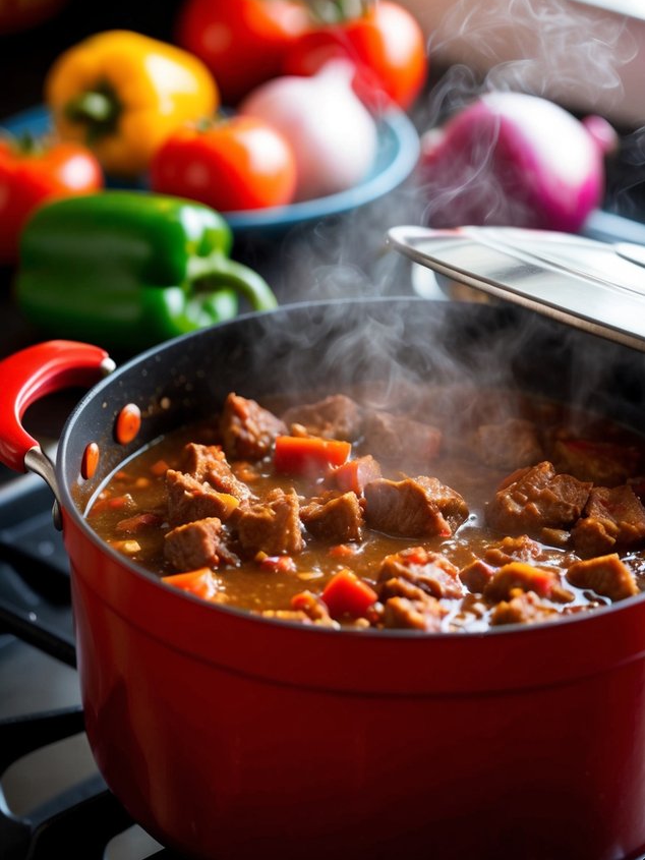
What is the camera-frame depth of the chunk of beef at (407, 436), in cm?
128.8
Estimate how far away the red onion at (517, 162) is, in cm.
147.9
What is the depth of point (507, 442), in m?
1.283
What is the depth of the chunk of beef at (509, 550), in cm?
122.2
